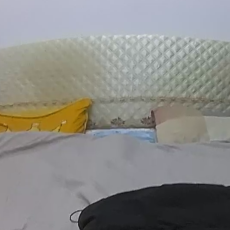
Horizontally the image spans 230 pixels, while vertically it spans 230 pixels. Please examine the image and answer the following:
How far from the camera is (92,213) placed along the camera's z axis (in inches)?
17.65

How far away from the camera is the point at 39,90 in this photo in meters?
1.445

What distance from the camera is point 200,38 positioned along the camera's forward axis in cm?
135.5

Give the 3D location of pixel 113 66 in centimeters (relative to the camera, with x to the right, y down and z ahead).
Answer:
(-1.6, -25.9, 140.8)

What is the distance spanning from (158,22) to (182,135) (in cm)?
68.2

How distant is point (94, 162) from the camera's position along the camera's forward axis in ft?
2.959

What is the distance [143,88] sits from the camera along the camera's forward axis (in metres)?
1.414

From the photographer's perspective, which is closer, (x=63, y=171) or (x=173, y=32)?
(x=63, y=171)

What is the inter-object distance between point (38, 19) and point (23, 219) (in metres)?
1.210

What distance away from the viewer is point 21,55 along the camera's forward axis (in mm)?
1425

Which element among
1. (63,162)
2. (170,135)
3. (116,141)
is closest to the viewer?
(63,162)

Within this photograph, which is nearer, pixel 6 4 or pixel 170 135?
pixel 170 135

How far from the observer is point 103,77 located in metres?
1.418

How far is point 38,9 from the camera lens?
1446 mm

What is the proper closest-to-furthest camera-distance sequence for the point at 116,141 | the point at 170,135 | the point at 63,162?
the point at 63,162 < the point at 116,141 < the point at 170,135

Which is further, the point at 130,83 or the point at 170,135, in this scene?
the point at 130,83

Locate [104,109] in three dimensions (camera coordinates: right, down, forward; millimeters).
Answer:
(-57, -30, 1437)

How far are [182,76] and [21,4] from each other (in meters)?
1.051

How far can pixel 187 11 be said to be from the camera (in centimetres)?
139.4

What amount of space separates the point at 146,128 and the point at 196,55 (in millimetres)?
483

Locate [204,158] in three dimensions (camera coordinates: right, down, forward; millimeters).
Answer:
(326, 155, 927)

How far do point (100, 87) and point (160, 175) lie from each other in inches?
29.50

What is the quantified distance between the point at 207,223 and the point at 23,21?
1.515 meters
